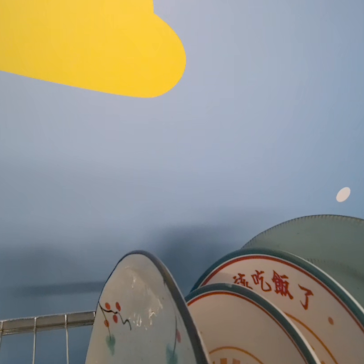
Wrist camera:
Q1. What's the length of the vector from point (x=29, y=306) to point (x=12, y=217)?
(a) 14.9 inches
(b) 2.5 inches
(c) 8.2 inches
(d) 4.5 inches
A1. d

Q2. What's the length of the vector from point (x=360, y=62) to point (x=63, y=276)?
(a) 25.8 inches
(b) 16.5 inches
A2. b

Q3. What's the length of the vector from point (x=35, y=35) to point (x=63, y=54)?
(a) 1.6 inches
(b) 2.9 inches
(c) 0.9 inches
A3. c

Q4. What's the range from the camera to point (x=63, y=276)?
(a) 13.6 inches
(b) 7.3 inches
A4. a

